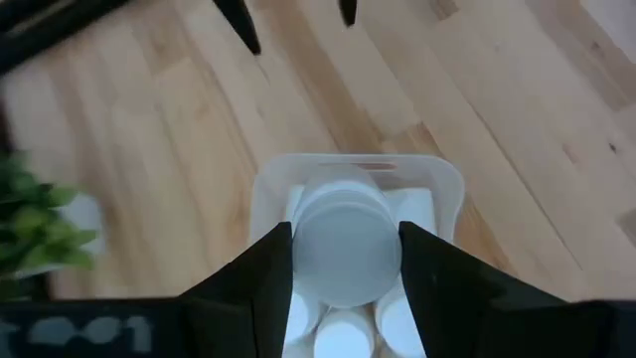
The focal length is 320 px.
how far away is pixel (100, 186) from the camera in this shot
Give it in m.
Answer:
Maybe 0.334 metres.
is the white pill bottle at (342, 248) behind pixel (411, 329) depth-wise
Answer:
no
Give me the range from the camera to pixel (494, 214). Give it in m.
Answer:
I'd estimate 0.268 metres.
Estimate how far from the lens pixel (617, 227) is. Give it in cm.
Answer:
Close to 25.2 centimetres.
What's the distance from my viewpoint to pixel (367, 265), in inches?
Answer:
Roughly 4.0 inches from the viewpoint.
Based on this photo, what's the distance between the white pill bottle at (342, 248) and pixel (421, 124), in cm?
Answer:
They're about 22.2 centimetres apart.
